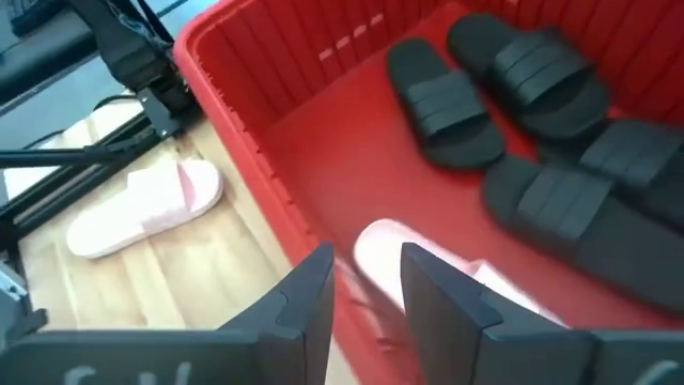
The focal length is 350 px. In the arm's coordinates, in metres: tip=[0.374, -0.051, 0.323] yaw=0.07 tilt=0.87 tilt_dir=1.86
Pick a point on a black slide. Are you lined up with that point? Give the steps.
Black slide: at (460, 135)
Spot straight below the gripper: (422, 342)
Error right in the image ≈ 0.074 m
Error up in the image ≈ 0.236 m
Image right, in the arm's axes = (cos(yaw), sin(yaw)) = (cos(0.07), sin(0.07)) = (0.998, 0.070)
Image up, in the arm's axes = (-sin(yaw), cos(yaw)) = (-0.070, 0.998)
Move = error right * image right + error up * image up = 0.074 * (0.998, 0.070) + 0.236 * (-0.070, 0.998) = (0.057, 0.241) m
Target = tip + move = (0.374, -0.051) + (0.057, 0.241) = (0.431, 0.190) m
Distance to move = sqrt(0.057^2 + 0.241^2) = 0.248 m
Lined up (within 0.02 m)? 0.248 >= 0.02, so no
